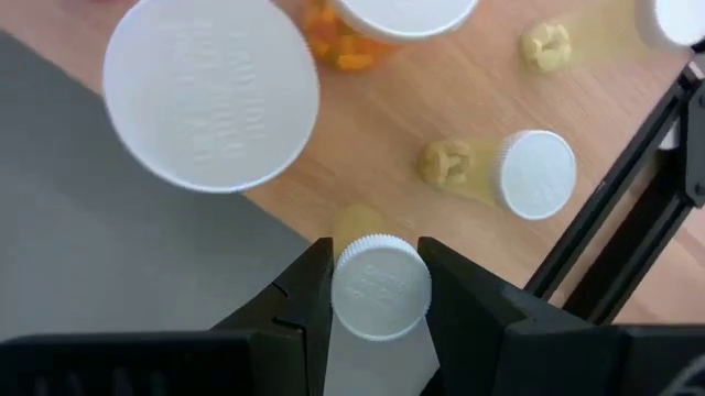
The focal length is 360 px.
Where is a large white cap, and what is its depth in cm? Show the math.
Position in the image: (212, 94)
Opposite edges: (104, 96), (318, 96)
Size in the image = 318 - 104 = 214 px
True size ≈ 4.3 cm
Depth = focal length × true size / size in the image = 360 × 4.3 / 214 = 7.2 cm
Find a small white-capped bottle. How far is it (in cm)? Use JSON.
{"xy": [379, 288], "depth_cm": 8.7}
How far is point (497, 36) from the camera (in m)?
0.158
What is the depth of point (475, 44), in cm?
15.6
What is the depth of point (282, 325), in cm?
5.9
